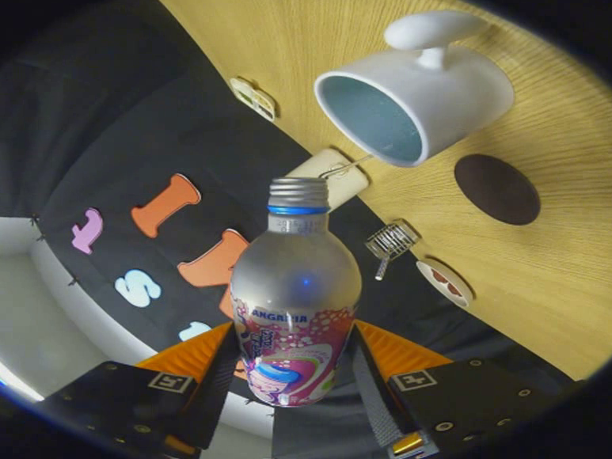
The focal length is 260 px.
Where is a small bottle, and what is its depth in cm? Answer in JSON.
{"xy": [298, 282], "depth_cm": 9.9}
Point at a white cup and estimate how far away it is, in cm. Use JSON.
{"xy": [417, 95], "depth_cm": 6.8}
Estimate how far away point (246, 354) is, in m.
0.12
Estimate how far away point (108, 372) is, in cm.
6.8
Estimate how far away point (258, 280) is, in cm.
10.3
